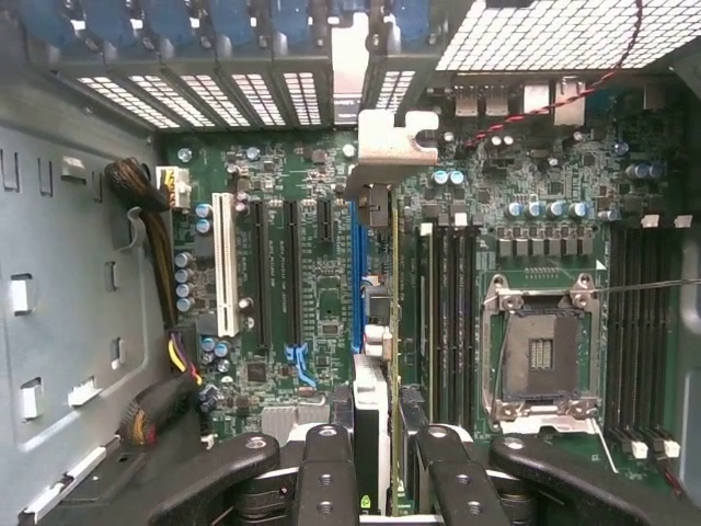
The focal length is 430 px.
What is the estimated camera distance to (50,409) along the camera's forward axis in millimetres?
163

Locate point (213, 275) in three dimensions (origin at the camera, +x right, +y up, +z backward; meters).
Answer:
(-0.085, -0.004, -0.269)

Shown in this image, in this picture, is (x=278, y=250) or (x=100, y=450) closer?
(x=100, y=450)

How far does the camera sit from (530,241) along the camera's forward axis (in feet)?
0.878

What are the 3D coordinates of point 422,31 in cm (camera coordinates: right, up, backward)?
(2.5, 8.2, -14.8)

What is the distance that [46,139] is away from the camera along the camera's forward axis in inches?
6.47

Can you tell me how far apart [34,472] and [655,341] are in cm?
33.6

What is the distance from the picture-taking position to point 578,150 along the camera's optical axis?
0.268 meters

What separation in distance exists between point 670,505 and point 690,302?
0.253 meters

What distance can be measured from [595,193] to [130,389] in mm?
295

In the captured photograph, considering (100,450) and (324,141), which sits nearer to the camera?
(100,450)

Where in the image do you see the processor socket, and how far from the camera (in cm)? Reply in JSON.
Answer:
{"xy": [542, 352], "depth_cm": 27.7}

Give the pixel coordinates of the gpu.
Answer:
(377,328)

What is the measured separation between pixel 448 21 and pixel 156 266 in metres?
0.200

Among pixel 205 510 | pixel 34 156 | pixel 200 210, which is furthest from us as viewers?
pixel 200 210

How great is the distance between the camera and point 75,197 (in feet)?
0.597

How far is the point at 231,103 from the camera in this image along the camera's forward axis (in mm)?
206

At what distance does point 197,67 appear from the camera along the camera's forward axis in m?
0.160

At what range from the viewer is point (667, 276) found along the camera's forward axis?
0.897ft
